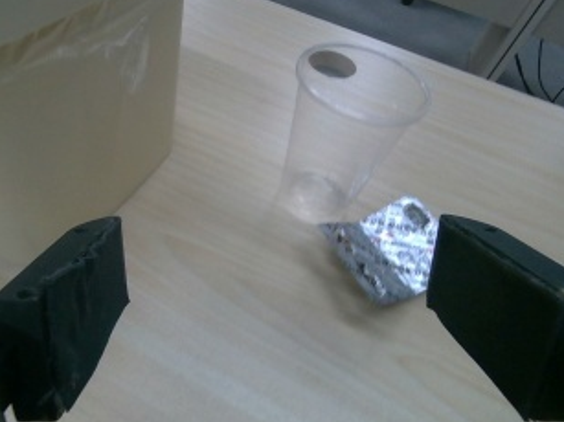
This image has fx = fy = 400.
**Question:** Work out which of the surface at <383, 266> and the surface at <535, 195> is closer to the camera.
(A) the surface at <383, 266>
(B) the surface at <535, 195>
**Answer:** A

**Question:** For this image, determine the depth of the surface at <348, 356>.
(A) 36.9 in
(B) 17.7 in
(C) 4.1 in
(D) 8.5 in
**Answer:** D

**Question:** Camera distance of the surface at <245, 70>?
(A) 25.1 in
(B) 14.1 in
**Answer:** B

**Question:** Say the depth of the surface at <353, 182>.
(A) 30.8 in
(B) 9.4 in
(C) 17.0 in
**Answer:** B

**Question:** Compute the depth of the surface at <485, 195> in camera coordinates.
(A) 6.1 in
(B) 3.0 in
(C) 12.7 in
**Answer:** C

